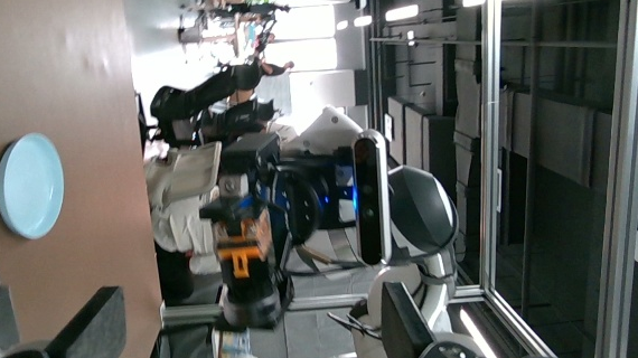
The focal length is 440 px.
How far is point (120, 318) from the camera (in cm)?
14.7
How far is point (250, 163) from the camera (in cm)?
29.2
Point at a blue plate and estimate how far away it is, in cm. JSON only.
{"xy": [29, 177], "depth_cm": 77.3}
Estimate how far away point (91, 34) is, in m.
1.116
